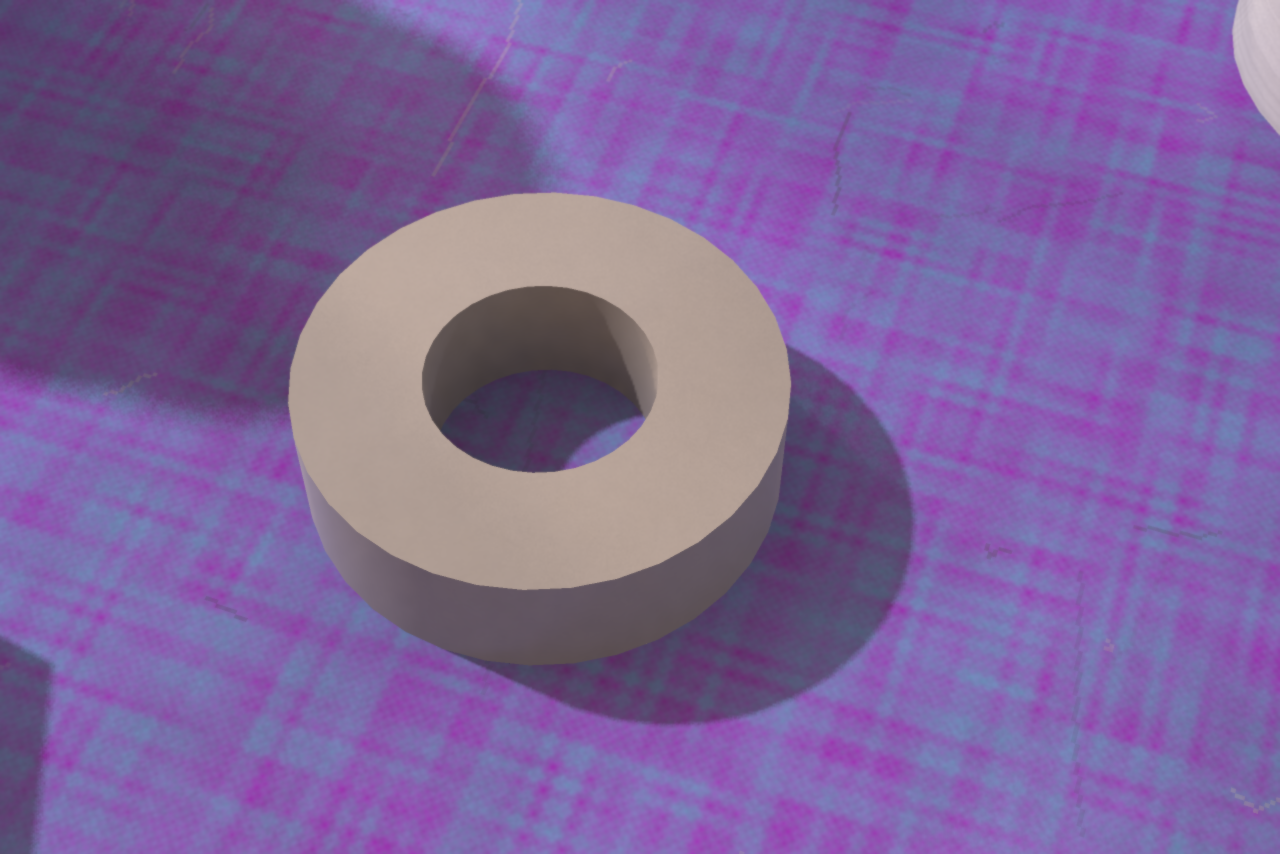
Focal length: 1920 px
> What's the depth of the surface at 470,361 in this frame?
About 0.276 meters.
> Camera-wise, the surface at 703,507 or the surface at 1206,238, which is closer?
The surface at 703,507.
> How far is the surface at 713,637 from me, looking through this camera?
About 0.258 meters.
> Please verify whether the lens is less than 0.5 meters from the surface at 495,257.
Yes.
